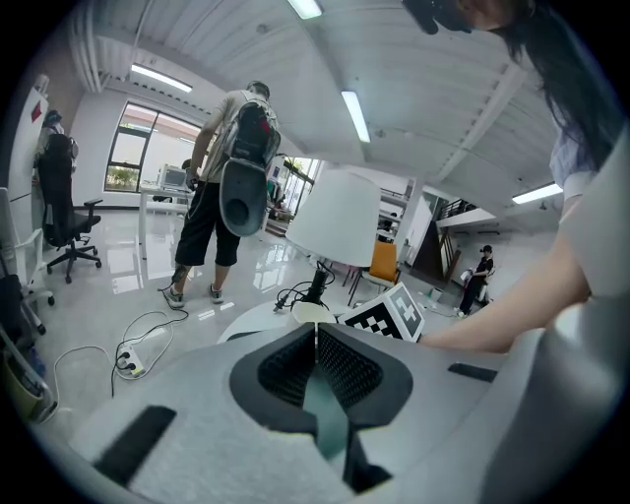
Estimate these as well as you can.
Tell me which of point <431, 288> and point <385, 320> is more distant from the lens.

point <431, 288>

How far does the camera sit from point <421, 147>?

around 2.12 metres

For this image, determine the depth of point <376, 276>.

around 1.75 metres

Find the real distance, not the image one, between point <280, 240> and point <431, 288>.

around 4.14 metres

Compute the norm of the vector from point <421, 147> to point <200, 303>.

around 4.02 metres

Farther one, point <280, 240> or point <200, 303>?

point <280, 240>

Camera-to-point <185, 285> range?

around 1.15 metres

